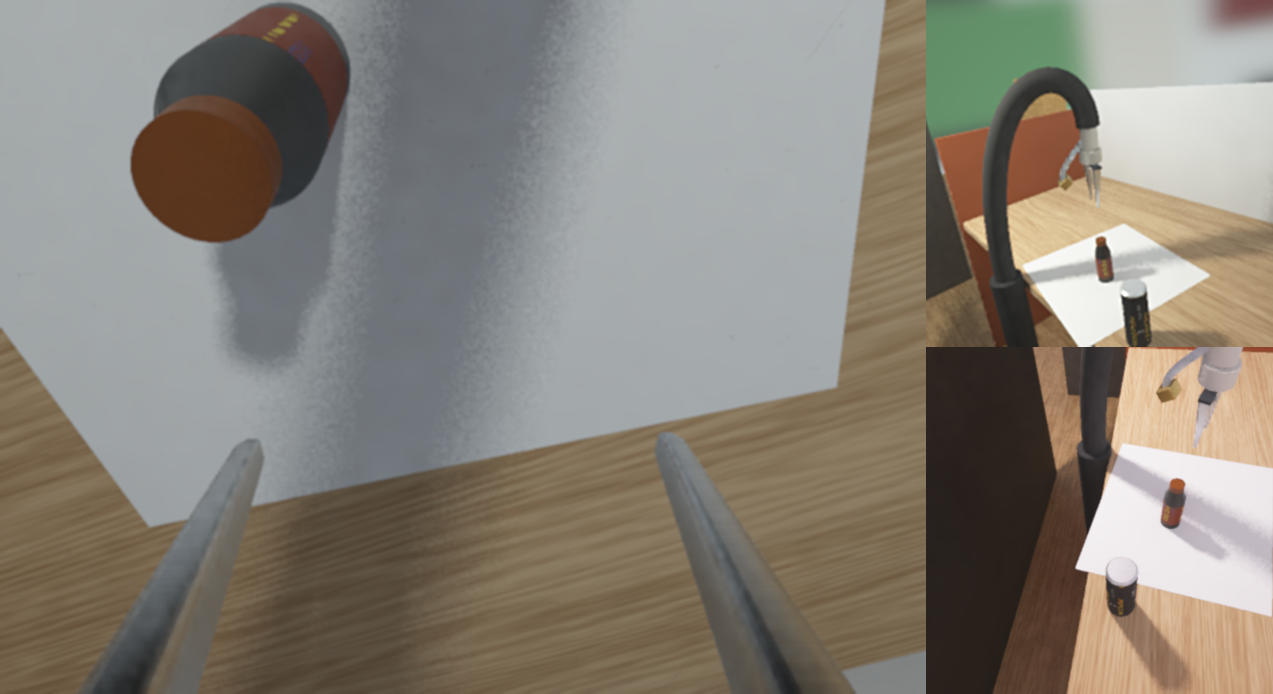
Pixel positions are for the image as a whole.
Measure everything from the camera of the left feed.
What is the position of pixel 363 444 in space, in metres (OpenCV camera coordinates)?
(-0.053, 0.052, 0.350)

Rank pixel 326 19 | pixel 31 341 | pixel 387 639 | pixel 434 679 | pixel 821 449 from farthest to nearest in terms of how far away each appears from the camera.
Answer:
pixel 434 679 > pixel 387 639 > pixel 821 449 > pixel 31 341 > pixel 326 19

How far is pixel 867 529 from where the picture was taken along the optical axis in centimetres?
41.3

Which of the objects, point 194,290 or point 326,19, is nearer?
point 326,19

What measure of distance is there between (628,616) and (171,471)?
31.2 centimetres

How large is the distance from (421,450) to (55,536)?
219 millimetres

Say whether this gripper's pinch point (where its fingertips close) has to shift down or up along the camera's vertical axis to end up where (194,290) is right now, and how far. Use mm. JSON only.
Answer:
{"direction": "up", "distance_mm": 38}

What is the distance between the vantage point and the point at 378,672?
18.63 inches

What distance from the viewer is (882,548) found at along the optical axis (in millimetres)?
425

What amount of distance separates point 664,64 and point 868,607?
1.365 feet

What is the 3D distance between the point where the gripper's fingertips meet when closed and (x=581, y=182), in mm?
210

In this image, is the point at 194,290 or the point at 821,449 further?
the point at 821,449

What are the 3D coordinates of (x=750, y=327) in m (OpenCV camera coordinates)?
(0.141, -0.010, 0.322)

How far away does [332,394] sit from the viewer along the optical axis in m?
0.330

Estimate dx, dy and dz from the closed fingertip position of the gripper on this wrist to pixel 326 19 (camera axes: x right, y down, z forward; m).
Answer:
(-0.049, -0.131, 0.147)

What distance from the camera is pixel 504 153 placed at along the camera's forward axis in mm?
267

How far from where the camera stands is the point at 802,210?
11.35 inches

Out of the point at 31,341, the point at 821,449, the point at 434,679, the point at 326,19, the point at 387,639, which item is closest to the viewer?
the point at 326,19

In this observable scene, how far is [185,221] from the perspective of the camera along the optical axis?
0.490 feet

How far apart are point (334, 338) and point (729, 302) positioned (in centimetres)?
19.0

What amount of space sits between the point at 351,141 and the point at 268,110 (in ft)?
0.354

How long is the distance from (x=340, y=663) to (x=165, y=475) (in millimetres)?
203

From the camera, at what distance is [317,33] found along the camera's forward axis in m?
0.212

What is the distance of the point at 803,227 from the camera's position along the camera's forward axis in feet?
0.962

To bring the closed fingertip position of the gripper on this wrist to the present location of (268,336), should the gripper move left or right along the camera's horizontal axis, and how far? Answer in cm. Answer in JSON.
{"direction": "left", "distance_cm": 9.1}

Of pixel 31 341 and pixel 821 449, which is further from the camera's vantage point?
pixel 821 449

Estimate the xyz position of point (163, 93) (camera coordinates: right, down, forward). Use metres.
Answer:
(-0.073, -0.061, 0.159)
